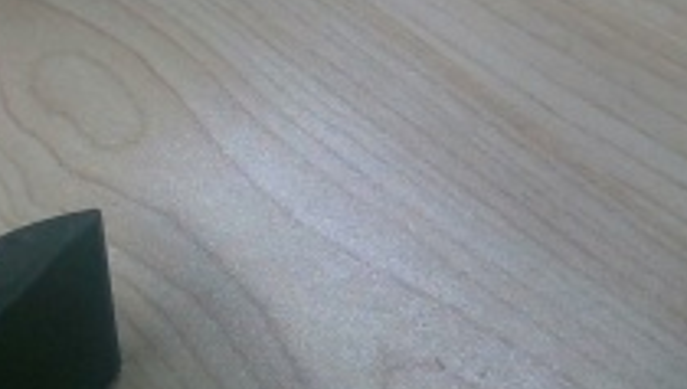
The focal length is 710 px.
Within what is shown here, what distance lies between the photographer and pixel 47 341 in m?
0.064

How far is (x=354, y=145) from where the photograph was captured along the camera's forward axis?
0.096 meters

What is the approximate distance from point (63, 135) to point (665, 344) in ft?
0.269

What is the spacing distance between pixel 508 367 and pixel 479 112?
0.115 feet

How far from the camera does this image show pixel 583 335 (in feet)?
0.271

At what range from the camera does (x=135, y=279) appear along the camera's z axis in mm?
89

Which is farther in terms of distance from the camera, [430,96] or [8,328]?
[430,96]

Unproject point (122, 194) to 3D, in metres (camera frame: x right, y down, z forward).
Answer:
(-0.029, 0.000, 0.095)

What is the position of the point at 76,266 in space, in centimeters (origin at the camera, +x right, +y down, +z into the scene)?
(-2.5, 0.7, 6.9)

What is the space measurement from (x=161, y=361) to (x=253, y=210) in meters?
0.021

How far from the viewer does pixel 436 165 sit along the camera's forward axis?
0.308 ft

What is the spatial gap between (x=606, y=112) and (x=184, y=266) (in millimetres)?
60

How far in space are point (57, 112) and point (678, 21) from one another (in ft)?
0.298

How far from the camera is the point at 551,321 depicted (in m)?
0.083

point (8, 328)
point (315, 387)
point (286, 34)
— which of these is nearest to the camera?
point (8, 328)

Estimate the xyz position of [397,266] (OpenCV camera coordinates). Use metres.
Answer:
(0.007, 0.009, 0.088)

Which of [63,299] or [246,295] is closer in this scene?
[63,299]

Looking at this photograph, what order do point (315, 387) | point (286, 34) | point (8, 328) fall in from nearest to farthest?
1. point (8, 328)
2. point (315, 387)
3. point (286, 34)

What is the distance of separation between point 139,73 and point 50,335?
4.9 centimetres

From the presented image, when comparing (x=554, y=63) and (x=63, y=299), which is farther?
(x=554, y=63)

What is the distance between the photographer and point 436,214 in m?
0.091

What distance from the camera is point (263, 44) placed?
10.5cm

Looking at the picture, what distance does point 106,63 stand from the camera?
10.5cm
